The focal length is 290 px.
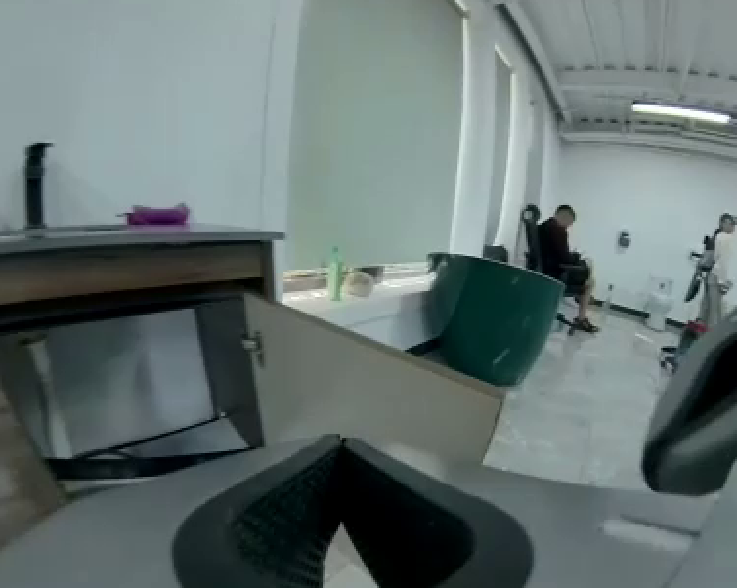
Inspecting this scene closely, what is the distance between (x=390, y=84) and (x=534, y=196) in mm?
2862

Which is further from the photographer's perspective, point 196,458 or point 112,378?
point 112,378

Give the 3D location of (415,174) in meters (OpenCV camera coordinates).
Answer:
(0.294, -0.729, 1.734)

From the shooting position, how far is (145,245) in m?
0.29

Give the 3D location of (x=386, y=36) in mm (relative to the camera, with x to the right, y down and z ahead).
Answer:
(125, -1395, 1303)

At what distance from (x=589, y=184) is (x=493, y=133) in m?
3.46

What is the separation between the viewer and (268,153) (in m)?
0.85

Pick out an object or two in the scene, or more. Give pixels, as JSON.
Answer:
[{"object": "counter", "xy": [6, 254]}]

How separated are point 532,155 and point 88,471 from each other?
14.666 ft

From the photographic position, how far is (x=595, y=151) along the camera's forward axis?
4.13 metres

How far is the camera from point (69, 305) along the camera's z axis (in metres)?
0.25

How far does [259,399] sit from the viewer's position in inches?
19.45

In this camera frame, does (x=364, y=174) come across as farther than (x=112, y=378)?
Yes

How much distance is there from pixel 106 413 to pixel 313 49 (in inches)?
60.42

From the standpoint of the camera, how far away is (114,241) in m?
0.26

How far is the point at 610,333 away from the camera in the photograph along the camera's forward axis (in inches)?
118.27

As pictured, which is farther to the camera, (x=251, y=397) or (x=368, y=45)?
(x=368, y=45)

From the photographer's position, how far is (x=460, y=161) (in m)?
2.16
